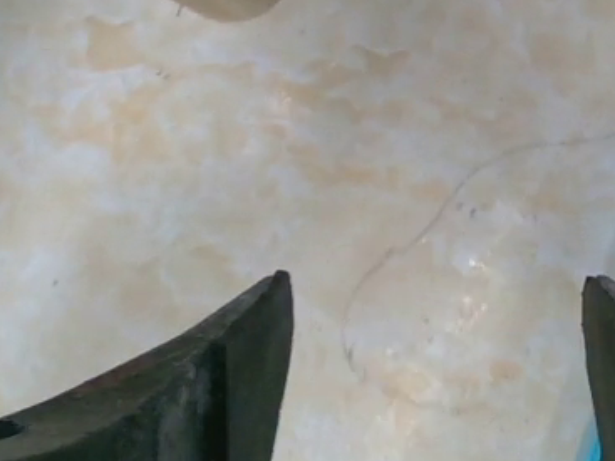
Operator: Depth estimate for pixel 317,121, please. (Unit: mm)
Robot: 357 millimeters
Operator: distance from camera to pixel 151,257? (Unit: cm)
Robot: 39 centimeters
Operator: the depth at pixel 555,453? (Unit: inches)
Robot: 12 inches
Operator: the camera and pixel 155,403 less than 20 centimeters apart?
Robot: Yes
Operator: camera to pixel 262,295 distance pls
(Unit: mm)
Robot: 130 millimeters
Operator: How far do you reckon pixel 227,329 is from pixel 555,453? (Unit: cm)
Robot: 25 centimeters
